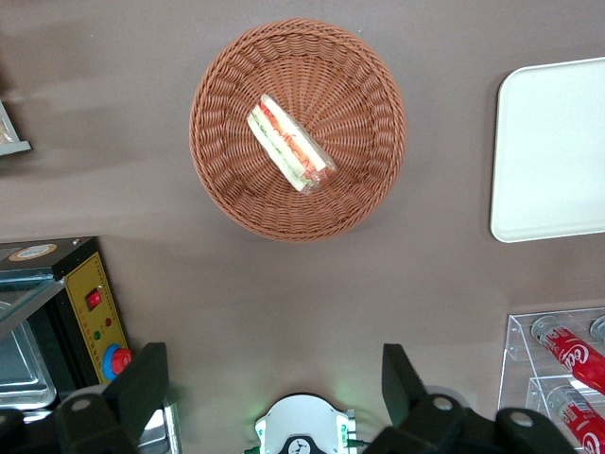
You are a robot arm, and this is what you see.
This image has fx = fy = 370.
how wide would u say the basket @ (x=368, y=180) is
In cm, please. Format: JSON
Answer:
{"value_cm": 28.9}
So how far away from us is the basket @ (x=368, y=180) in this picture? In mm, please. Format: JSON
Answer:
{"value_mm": 539}
